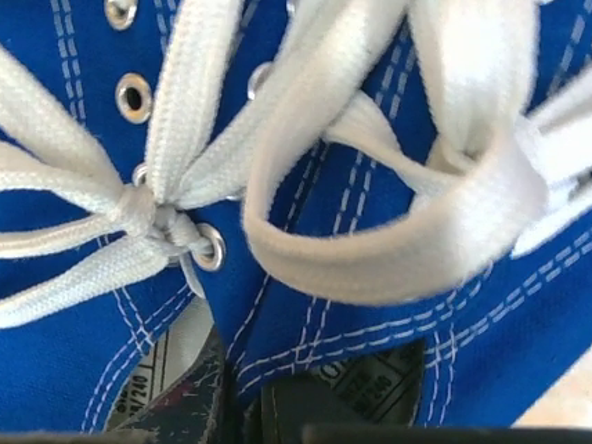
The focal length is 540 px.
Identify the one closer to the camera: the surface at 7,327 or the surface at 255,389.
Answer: surface at 255,389
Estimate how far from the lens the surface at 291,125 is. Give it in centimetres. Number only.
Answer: 9.9
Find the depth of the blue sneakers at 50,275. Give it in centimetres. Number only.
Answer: 13.9
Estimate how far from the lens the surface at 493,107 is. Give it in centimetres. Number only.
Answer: 8.8
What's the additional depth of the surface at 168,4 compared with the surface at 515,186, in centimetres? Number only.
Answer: 4.1
